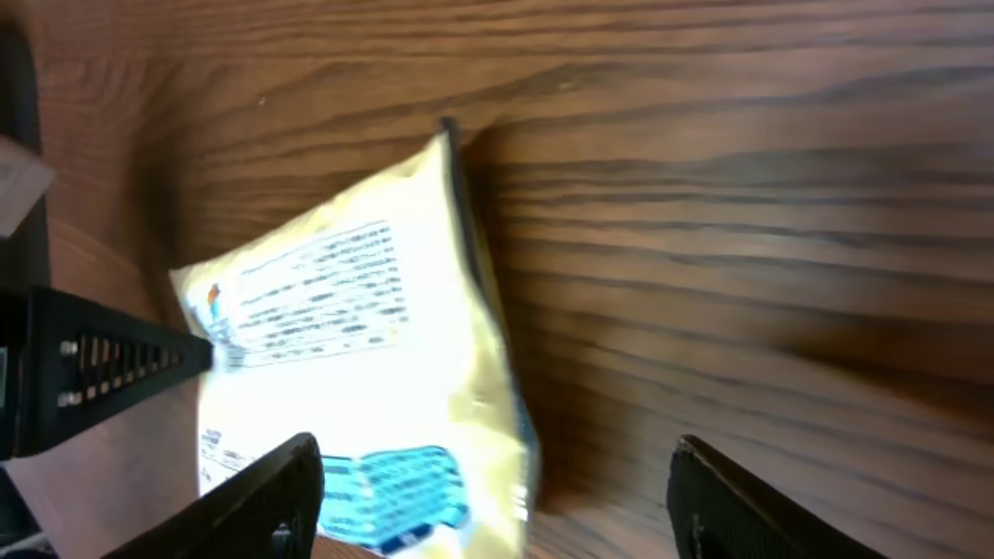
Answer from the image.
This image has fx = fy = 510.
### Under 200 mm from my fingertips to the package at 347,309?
yes

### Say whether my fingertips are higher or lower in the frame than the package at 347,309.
lower

